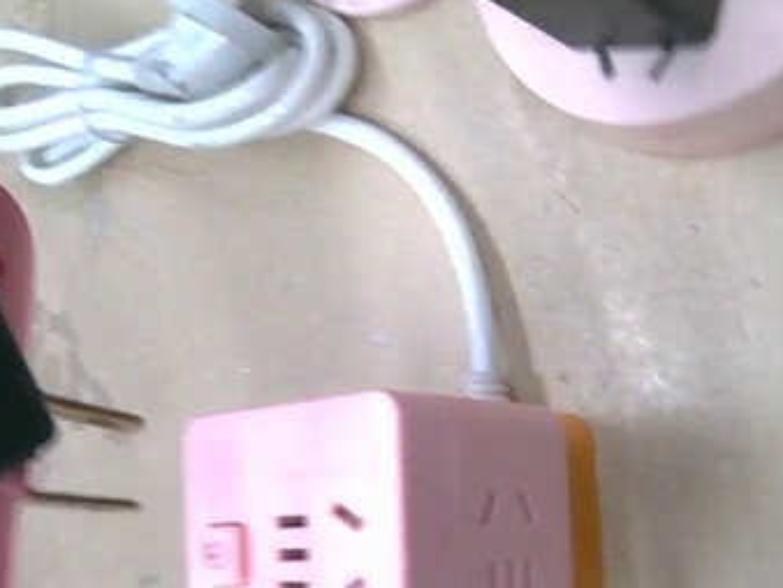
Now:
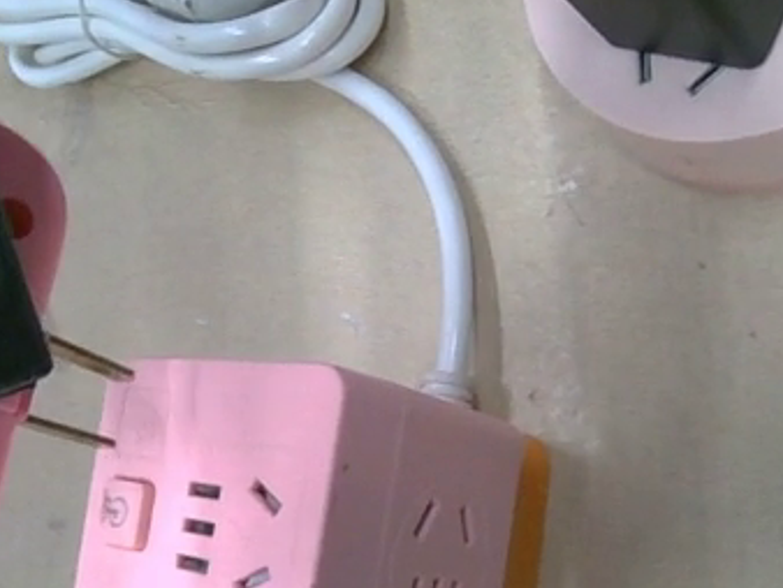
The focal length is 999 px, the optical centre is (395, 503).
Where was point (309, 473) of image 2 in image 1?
[380, 488]
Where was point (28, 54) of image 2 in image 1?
[37, 157]
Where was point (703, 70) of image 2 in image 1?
[658, 54]
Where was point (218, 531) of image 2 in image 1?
[311, 554]
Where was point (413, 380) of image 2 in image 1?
[452, 385]
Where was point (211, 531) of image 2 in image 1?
[305, 555]
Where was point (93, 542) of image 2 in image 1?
[202, 587]
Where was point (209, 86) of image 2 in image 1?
[212, 154]
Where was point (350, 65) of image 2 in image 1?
[337, 109]
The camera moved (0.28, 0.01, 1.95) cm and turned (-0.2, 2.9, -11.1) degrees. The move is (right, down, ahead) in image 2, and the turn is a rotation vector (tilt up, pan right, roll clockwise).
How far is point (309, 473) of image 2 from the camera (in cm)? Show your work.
Same point in image 1: (380, 488)
Lens distortion: small
Without the rotation = (380, 488) rotated by (0.2, -2.9, 11.1) degrees = (333, 477)
Parallax in x = 333 - 309 = 24 px
Pixels from centre = 333 - 395 = -62 px
Depth = (focal length × move right - pixels from centre × move ahead) / parallax = (999 × 0.28 - (-62) × 1.95) / 24 = (279.72 - (-120.9)) / 24 = 400.62 / 24 = 16.7 cm
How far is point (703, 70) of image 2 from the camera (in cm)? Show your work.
Same point in image 1: (658, 54)
Lens distortion: small
Without the rotation = (658, 54) rotated by (0.2, -2.9, 11.1) degrees = (686, 110)
Parallax in y = 110 - 70 = 40 px
Pixels from centre = 110 - 503 = -393 px
Depth = (focal length × move down - pixels from centre × move ahead) / parallax = (999 × 0.01 - (-393) × 1.95) / 40 = (9.99 - (-766.35)) / 40 = 776.34 / 40 = 19.4 cm
